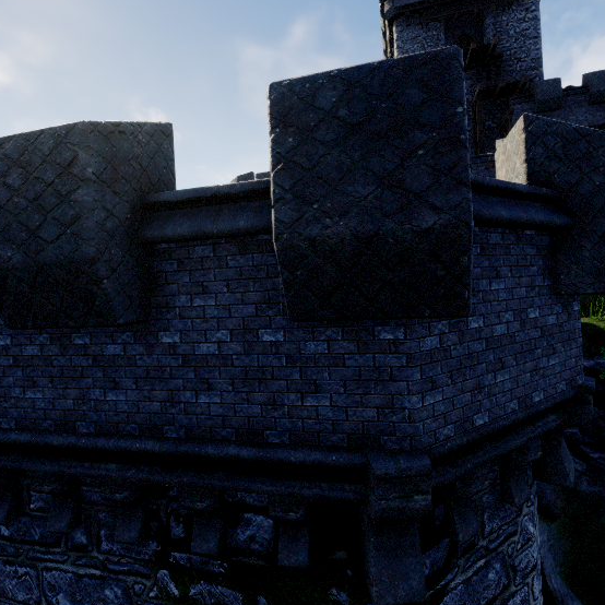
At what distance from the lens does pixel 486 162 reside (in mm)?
19580

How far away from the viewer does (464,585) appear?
4.12m

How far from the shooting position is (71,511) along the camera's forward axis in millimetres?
4536

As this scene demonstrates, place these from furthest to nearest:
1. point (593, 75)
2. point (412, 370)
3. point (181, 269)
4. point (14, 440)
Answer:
point (593, 75) → point (14, 440) → point (181, 269) → point (412, 370)

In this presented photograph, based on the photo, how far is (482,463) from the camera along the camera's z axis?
366 centimetres

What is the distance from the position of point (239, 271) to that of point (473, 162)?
2101 centimetres

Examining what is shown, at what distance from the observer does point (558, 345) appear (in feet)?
13.9

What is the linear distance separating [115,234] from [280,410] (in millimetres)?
2233

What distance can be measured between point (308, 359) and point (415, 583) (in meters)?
2.18

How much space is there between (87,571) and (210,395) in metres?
3.22

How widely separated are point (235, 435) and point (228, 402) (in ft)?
1.06

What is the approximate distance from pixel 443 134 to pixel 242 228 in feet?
5.95

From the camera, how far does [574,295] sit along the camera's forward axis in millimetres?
4126

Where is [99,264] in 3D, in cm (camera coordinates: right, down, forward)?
(-175, -33, 309)

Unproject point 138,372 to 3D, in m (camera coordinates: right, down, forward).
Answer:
(-1.71, 0.73, 3.78)

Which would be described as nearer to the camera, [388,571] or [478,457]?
[388,571]

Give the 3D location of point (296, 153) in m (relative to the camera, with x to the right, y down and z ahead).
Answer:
(-0.04, -1.08, 2.47)

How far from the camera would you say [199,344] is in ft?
11.7

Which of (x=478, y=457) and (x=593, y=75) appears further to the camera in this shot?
(x=593, y=75)

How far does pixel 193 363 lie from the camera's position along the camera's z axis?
3.60 m

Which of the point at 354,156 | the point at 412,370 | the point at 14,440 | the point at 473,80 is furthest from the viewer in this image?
the point at 473,80

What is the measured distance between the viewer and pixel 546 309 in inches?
161

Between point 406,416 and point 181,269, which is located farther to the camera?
point 181,269
